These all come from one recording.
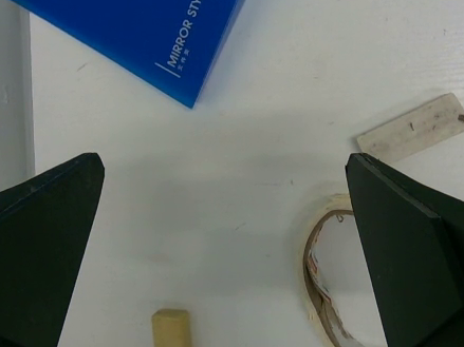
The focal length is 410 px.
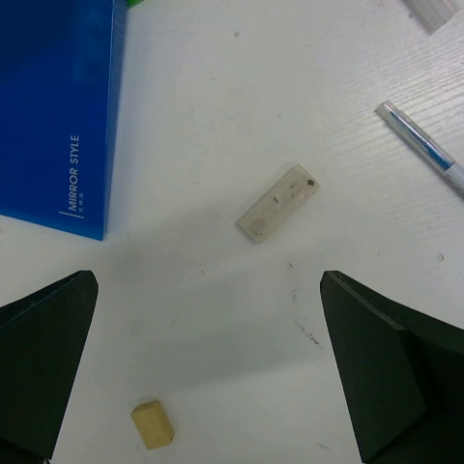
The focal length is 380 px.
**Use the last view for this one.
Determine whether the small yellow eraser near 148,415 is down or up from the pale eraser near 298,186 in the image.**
down

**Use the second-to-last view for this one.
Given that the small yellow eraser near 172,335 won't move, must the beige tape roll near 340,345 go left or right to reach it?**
left

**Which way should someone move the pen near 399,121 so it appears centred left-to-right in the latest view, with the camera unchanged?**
left

